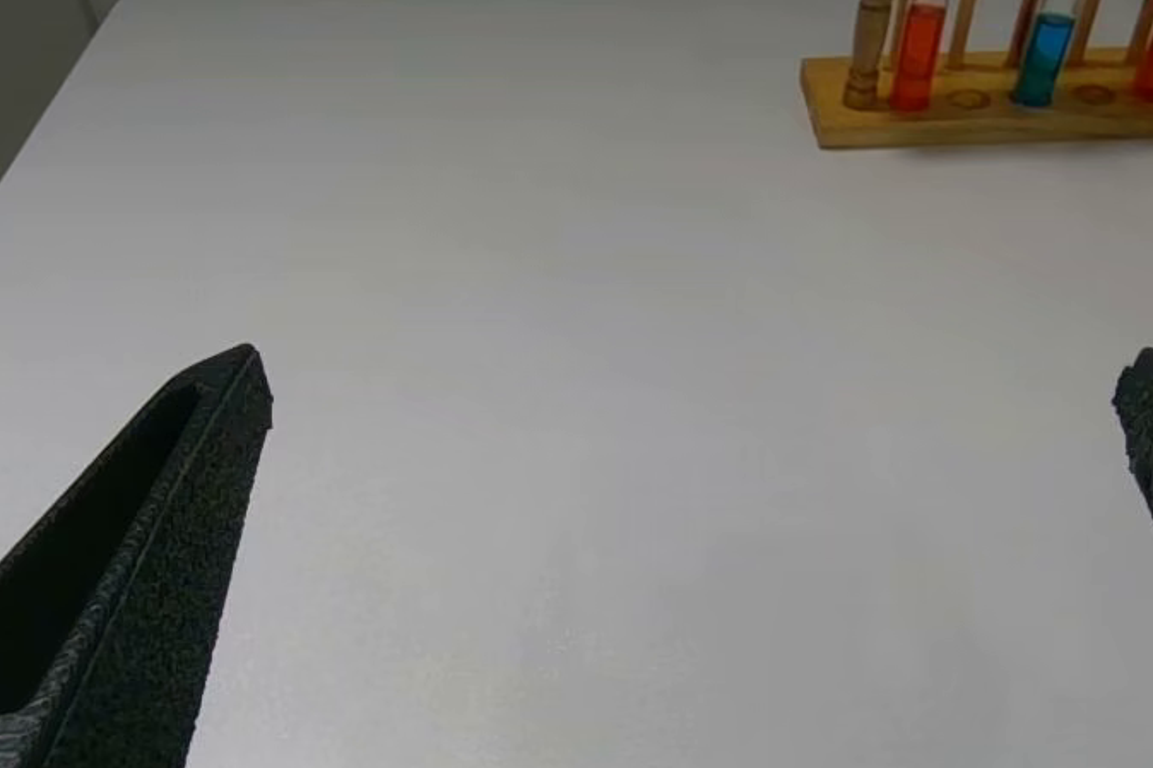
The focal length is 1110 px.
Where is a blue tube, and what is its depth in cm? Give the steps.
Location: (1052, 24)
Edge pixels: (1028, 107), (1058, 12)
Apparent span = sqrt((1058 - 1028)^2 + (107 - 12)^2) = 100 px
Real span ≈ 4.2 cm
Depth = focal length * real span / apparent span = 1110 * 4.2 / 100 = 46.6 cm
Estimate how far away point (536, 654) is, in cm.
33.1
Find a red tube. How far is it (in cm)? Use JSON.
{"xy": [924, 21], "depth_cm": 48.0}
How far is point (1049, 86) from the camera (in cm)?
49.9
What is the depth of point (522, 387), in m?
0.407
